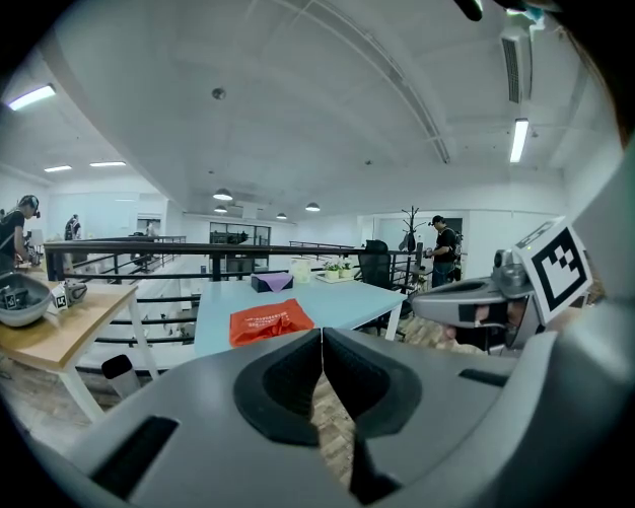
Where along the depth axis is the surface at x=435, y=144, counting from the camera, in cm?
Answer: Roughly 228.6 centimetres from the viewpoint.
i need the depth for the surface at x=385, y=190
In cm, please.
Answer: The surface at x=385, y=190 sits about 402.3 centimetres away.
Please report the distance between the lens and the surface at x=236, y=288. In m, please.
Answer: Estimated at 0.878 metres.
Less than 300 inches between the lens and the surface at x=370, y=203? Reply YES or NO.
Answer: YES
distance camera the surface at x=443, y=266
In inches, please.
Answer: Its depth is about 86.4 inches.
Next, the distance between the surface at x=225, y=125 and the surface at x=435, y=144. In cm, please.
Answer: I get 434.6 centimetres.
